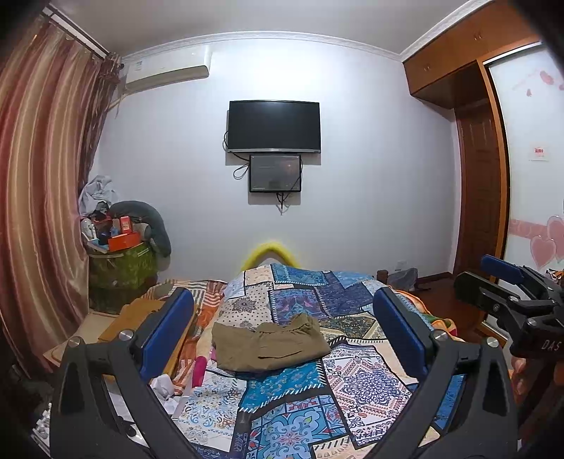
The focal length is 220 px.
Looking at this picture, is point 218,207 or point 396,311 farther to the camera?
point 218,207

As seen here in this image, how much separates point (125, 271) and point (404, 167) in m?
2.452

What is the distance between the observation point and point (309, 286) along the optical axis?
3.019ft

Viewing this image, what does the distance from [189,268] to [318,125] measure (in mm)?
1556

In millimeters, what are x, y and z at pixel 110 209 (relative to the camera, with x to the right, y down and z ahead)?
(-1393, -141, 1342)

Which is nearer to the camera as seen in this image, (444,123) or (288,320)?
(288,320)

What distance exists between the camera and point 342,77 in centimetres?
156.5

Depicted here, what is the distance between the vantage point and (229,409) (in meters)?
0.339

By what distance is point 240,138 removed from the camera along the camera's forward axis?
1505mm

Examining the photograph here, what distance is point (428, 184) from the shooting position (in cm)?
182.3

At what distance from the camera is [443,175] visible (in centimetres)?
182.9

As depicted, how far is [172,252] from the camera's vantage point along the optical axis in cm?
163.8

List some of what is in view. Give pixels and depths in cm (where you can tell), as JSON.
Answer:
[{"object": "cluttered green bin", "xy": [121, 272], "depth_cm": 116.6}, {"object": "curtain", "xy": [38, 197]}, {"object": "wardrobe", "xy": [475, 141]}, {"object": "patchwork bedspread", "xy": [356, 385], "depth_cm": 35.0}, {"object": "TV", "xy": [274, 126], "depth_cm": 152.0}]

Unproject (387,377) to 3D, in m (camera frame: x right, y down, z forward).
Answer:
(0.236, 0.336, 0.358)

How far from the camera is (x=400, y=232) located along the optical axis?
186.0 cm

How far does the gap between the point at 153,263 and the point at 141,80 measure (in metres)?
1.623

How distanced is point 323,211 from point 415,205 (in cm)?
98.8

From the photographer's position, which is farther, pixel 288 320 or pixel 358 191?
pixel 358 191
